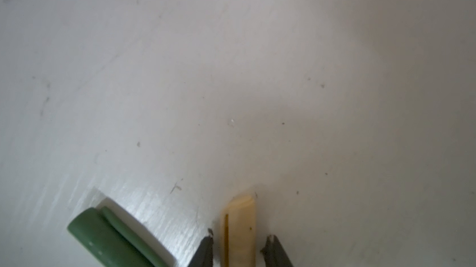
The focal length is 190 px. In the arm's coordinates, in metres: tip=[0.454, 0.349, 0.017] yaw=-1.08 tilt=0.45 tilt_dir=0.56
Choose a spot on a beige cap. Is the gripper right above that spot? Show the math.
Beige cap: at (242, 224)
Going straight down, the gripper lands at: (237, 247)
Offset right in the image ≈ 0.002 m
Offset up in the image ≈ 0.014 m
Image right, in the arm's axes = (cos(yaw), sin(yaw)) = (cos(-1.08), sin(-1.08)) = (0.471, -0.882)
Image up, in the arm's axes = (-sin(yaw), cos(yaw)) = (0.882, 0.471)
Move = offset right × image right + offset up × image up = 0.002 × (0.471, -0.882) + 0.014 × (0.882, 0.471) = (0.013, 0.005) m
Goal = tip + move = (0.454, 0.349) + (0.013, 0.005) = (0.467, 0.354) m
Length of the move = √(0.013² + 0.005²) = 0.014 m
Lined up (within 0.02 m)? 0.014 < 0.02, so yes
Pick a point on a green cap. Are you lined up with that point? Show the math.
Green cap: at (119, 256)
Going straight down, the gripper lands at: (237, 247)
Offset right in the image ≈ -0.057 m
Offset up in the image ≈ -0.002 m
Image right, in the arm's axes = (cos(yaw), sin(yaw)) = (cos(-1.08), sin(-1.08)) = (0.471, -0.882)
Image up, in the arm's axes = (-sin(yaw), cos(yaw)) = (0.882, 0.471)
Move = offset right × image right + offset up × image up = -0.057 × (0.471, -0.882) + (-0.002) × (0.882, 0.471) = (-0.029, 0.049) m
Goal = tip + move = (0.454, 0.349) + (-0.029, 0.049) = (0.425, 0.398) m
Length of the move = √((-0.029)² + 0.049²) = 0.057 m
Lined up (within 0.02 m)? 0.057 ≥ 0.02, so no
